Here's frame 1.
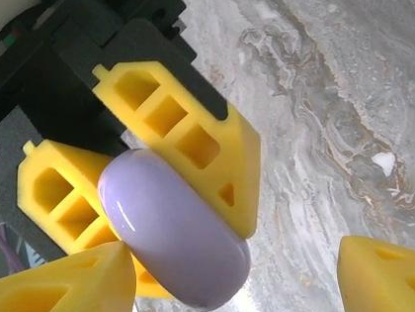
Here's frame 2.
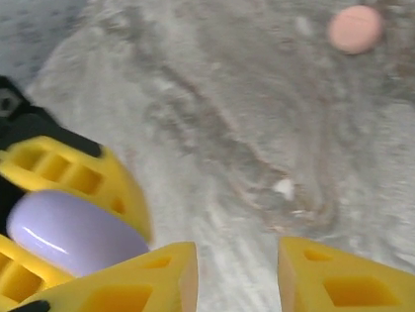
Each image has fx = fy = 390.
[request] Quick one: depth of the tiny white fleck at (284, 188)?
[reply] 14.2 inches.
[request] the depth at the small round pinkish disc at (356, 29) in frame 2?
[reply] 14.4 inches.
